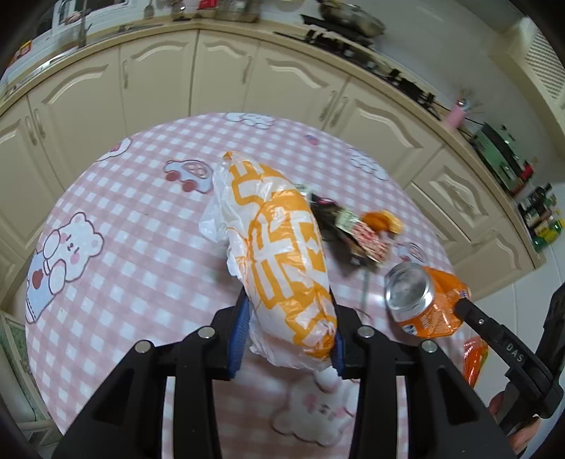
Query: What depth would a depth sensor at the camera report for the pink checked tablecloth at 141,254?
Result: Roughly 16.0 centimetres
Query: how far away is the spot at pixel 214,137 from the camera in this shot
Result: Roughly 26.0 centimetres
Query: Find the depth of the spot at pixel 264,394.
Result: Roughly 13.4 centimetres
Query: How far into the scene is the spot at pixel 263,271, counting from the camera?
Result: Roughly 9.8 centimetres
